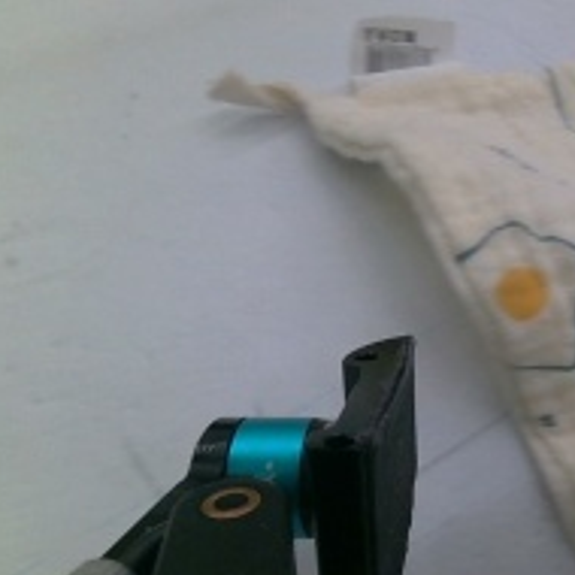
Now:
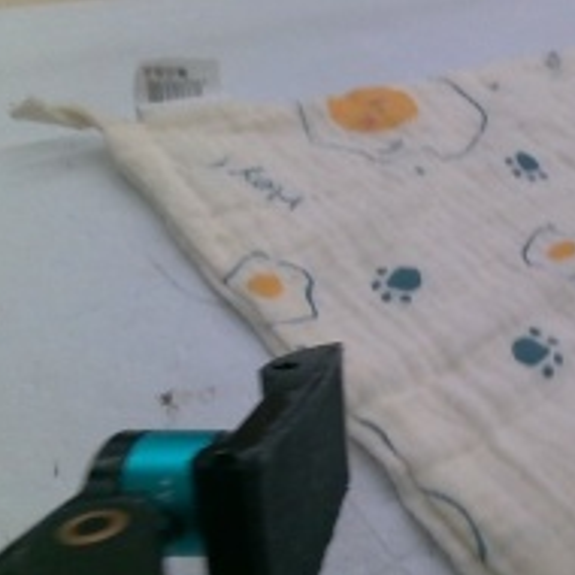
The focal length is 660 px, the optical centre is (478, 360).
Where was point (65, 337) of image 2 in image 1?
out of view
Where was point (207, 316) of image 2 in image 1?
hidden
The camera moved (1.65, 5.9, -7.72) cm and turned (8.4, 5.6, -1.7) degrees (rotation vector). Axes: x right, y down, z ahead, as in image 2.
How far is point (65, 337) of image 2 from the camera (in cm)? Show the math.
In image 1: out of view, so can't triangulate
Depth by eye ≈ 16.5 cm
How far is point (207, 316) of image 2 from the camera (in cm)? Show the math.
In image 1: hidden, so can't triangulate
Depth by eye ≈ 17.7 cm
